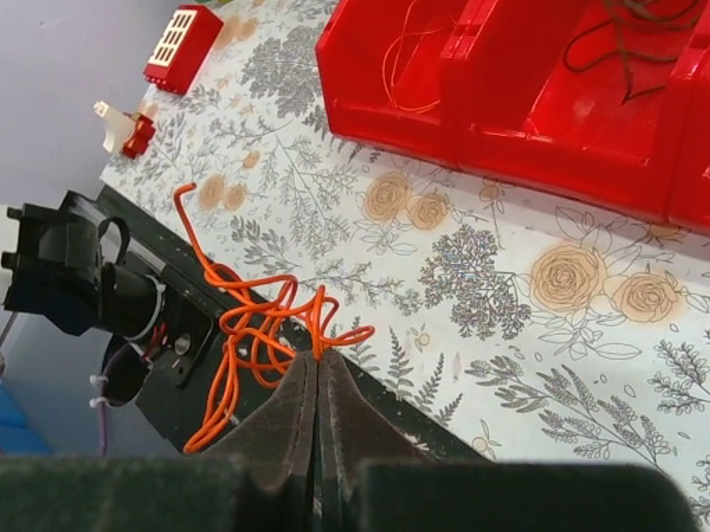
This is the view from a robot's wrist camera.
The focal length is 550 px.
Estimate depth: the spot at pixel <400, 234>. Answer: 38.5 cm
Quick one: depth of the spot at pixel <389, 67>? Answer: 42.4 cm
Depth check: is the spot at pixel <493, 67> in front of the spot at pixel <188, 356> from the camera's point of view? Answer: Yes
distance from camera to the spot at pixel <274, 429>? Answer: 8.8 cm
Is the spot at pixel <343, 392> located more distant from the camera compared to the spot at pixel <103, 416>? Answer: No
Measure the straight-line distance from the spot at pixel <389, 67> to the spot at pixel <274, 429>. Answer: 38.1 cm
